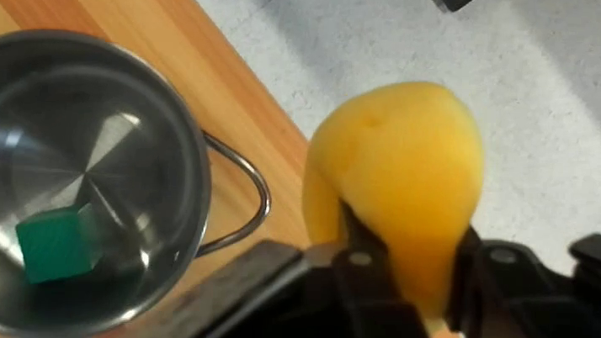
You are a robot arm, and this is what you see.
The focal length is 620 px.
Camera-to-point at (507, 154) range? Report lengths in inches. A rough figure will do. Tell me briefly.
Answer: Maybe 38 inches.
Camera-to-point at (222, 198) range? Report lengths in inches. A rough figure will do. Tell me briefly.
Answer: Maybe 13 inches.
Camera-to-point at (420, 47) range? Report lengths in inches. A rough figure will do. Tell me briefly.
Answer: Maybe 36 inches.
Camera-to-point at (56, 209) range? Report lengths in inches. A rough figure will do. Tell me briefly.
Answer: Maybe 12 inches.
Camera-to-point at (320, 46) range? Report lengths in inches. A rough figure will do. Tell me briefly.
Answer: Maybe 35 inches.
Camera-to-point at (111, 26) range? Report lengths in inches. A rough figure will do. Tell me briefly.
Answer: Maybe 12 inches.
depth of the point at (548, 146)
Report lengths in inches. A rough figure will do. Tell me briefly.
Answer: About 38 inches from the camera.
